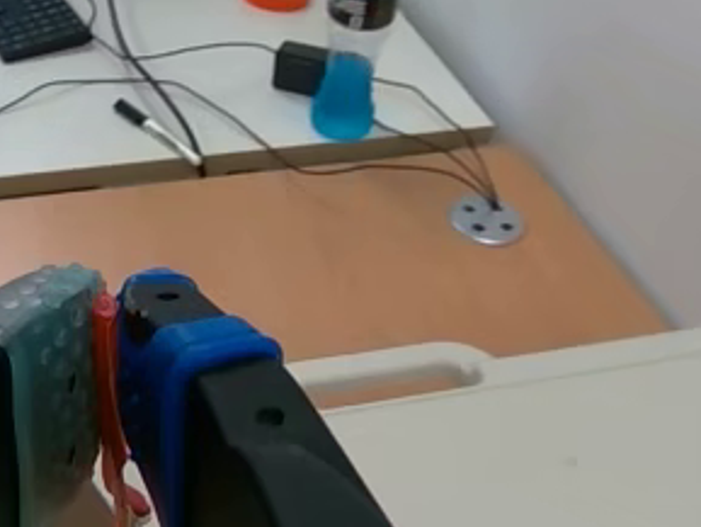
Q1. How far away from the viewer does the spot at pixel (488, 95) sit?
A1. 114.6 cm

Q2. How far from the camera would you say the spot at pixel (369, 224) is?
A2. 95.5 cm

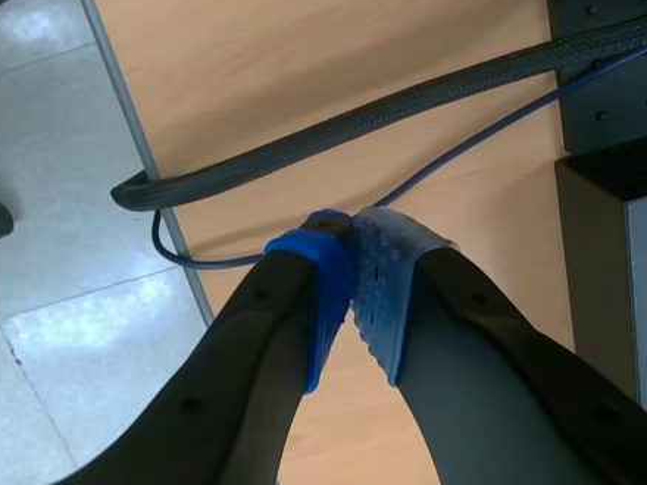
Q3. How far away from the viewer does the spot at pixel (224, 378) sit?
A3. 7.3 cm

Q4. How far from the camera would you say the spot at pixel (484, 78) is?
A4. 29.7 cm

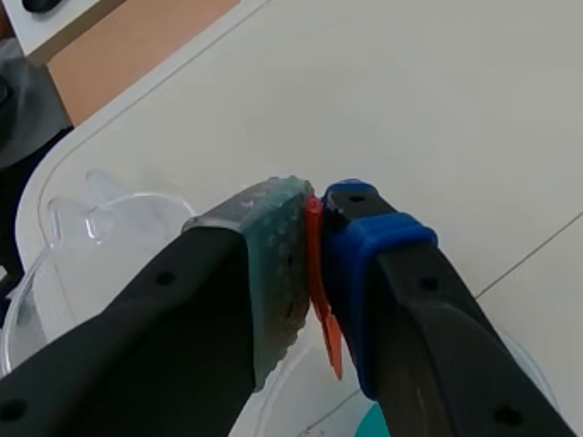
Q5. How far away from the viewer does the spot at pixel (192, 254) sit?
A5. 9.9 cm

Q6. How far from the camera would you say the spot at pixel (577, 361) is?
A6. 26.1 cm

